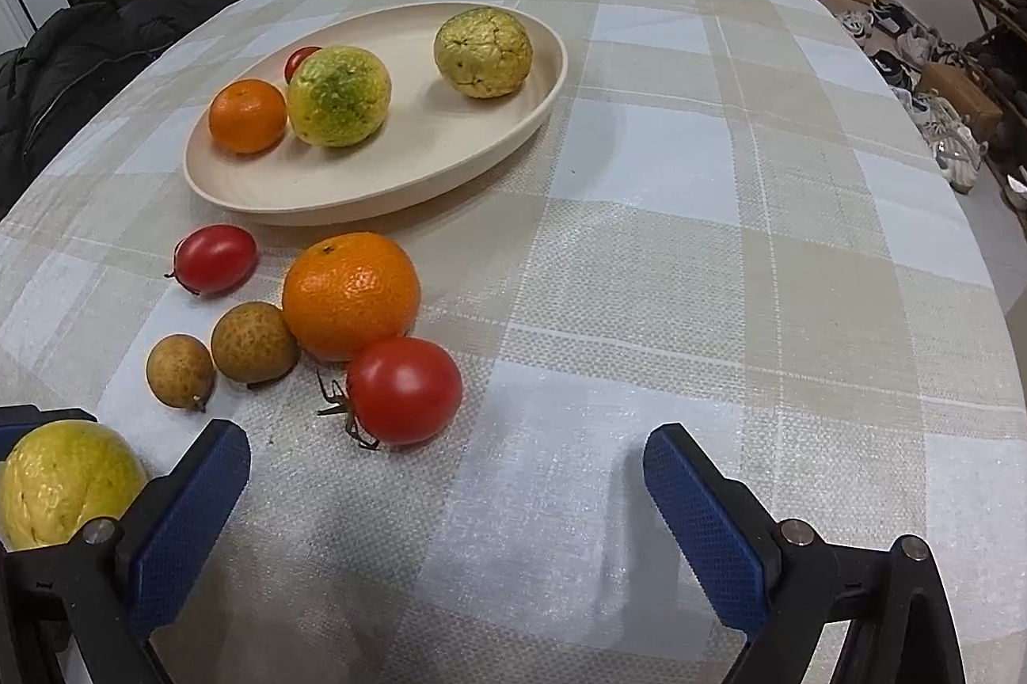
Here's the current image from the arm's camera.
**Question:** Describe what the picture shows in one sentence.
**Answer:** A gripper with blue-padded fingers is over a table with a beige and white checked cloth, where various small round fruits and tomatoes lie beside and on an oval plate.

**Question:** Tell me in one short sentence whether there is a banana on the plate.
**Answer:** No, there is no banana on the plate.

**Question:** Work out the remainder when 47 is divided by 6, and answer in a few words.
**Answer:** The remainder is 5.

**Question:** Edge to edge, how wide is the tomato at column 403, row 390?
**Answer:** 3.2 centimeters

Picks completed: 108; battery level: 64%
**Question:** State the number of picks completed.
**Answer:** 108 picks

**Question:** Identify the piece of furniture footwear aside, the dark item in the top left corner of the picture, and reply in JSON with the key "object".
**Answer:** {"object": "dark jacket"}

